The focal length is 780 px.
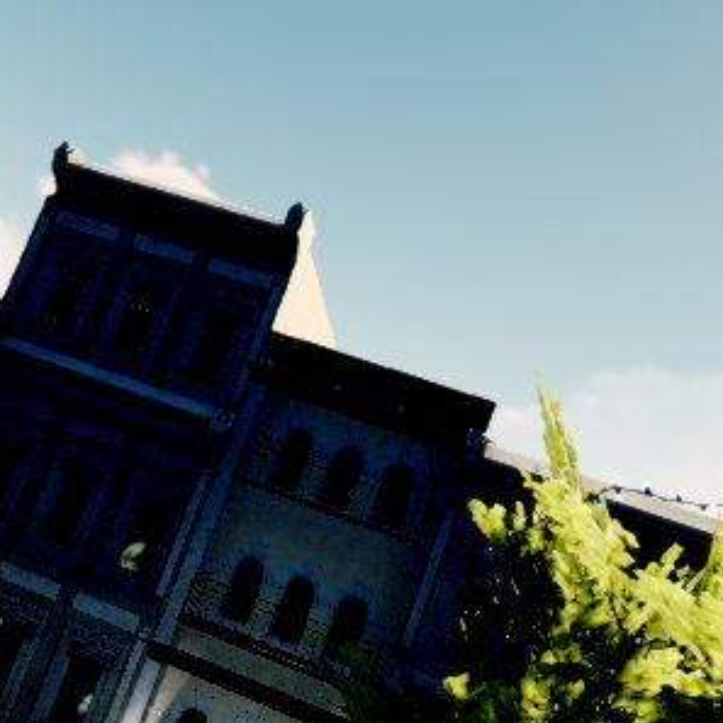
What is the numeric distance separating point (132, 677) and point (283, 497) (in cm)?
413

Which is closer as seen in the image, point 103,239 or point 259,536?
point 259,536

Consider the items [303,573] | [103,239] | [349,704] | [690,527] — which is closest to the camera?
[349,704]

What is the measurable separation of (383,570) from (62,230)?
912 centimetres

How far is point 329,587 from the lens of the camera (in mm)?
13475

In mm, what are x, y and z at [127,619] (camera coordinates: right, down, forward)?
(-4210, 4667, 13277)

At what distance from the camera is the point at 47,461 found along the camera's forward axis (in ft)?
47.1

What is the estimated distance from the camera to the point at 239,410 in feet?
46.5

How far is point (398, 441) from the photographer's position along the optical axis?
14.1 metres

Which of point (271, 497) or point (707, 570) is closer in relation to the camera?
point (707, 570)

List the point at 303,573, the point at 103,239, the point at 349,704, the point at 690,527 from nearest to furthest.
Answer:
the point at 349,704
the point at 690,527
the point at 303,573
the point at 103,239

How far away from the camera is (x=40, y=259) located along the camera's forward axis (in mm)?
15289

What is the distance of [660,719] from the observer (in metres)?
6.32

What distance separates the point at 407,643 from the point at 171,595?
13.9 feet

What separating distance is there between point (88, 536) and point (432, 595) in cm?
639

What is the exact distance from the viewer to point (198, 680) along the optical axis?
13121mm

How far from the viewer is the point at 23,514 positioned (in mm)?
14098

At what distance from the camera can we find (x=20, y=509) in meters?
14.1

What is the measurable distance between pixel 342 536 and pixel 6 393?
723 centimetres

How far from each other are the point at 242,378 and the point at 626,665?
906 centimetres

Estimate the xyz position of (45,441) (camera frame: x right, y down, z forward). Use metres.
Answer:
(-6.15, 1.60, 14.47)

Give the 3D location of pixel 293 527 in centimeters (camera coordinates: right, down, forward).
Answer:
(-127, 304, 1379)
